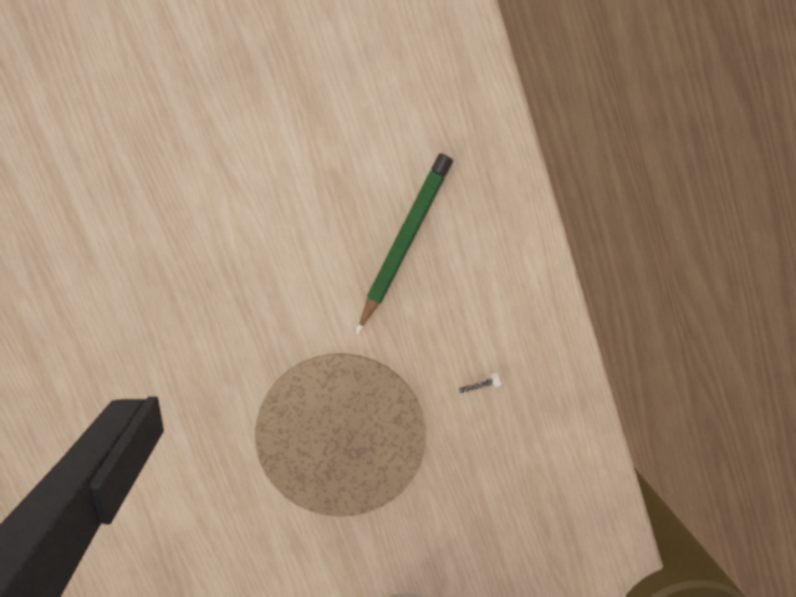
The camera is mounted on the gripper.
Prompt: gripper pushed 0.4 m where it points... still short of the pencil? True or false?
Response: False.

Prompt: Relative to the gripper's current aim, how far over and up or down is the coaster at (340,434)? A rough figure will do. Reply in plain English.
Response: The lateral and vertical move bringing the gripper in line with the coaster is 0.05 m to the left and 0.19 m down.

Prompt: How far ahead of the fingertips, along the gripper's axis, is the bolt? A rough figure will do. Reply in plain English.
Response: For the fingertips to be even with the bolt, the arm must advance 0.27 m.

